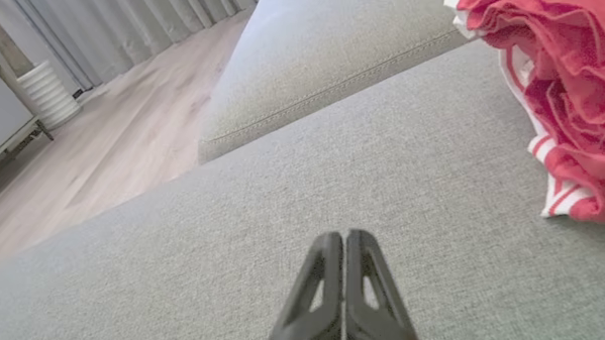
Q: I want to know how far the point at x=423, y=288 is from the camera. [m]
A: About 0.199 m.
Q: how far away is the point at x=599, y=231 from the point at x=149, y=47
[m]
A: About 3.972 m.
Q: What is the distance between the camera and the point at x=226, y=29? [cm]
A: About 328.5 cm.
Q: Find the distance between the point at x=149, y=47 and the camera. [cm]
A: About 384.3 cm.
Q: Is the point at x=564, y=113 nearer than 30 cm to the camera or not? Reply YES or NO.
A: YES.
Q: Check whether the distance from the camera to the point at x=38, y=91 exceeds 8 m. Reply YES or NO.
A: NO.
